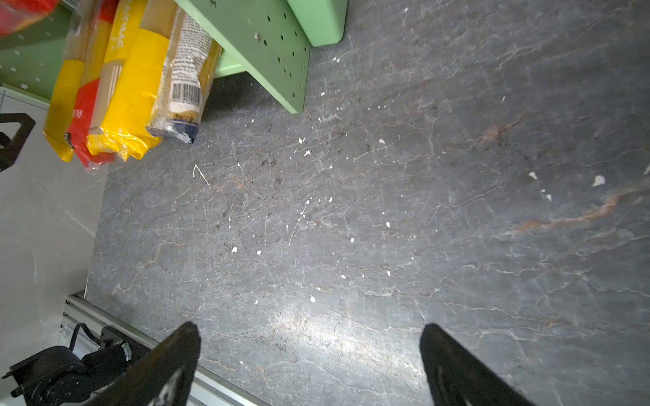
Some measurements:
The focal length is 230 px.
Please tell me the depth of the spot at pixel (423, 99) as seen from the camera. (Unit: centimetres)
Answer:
Approximately 29.2 centimetres.
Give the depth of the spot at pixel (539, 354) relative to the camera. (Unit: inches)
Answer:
Approximately 8.6 inches.
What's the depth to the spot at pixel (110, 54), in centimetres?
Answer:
Approximately 34.2 centimetres.
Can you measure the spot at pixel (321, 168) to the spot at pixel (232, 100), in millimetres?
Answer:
Approximately 237 millimetres.
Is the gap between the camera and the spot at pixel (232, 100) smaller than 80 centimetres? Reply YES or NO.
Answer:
YES.
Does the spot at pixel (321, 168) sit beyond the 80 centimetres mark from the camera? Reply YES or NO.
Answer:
NO.
